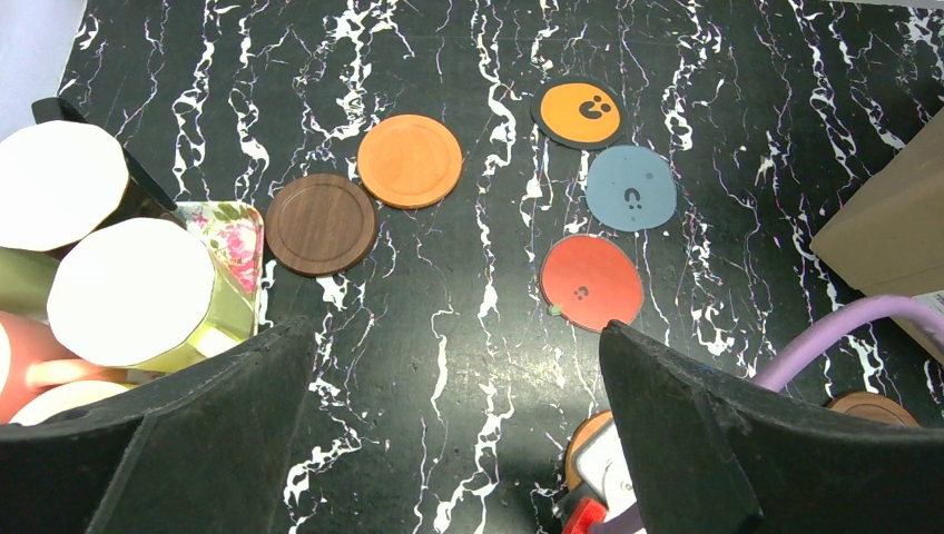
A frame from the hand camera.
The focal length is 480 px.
<question>Would the grey-blue coaster at (630, 184) have to move leftward in the picture to reach its centre?</question>
<answer>Yes.</answer>
<question>If the camera pans steadily, which direction, left or right, keeps the grey-blue coaster at (630, 184) in view the longest?</question>
<answer>Right.</answer>
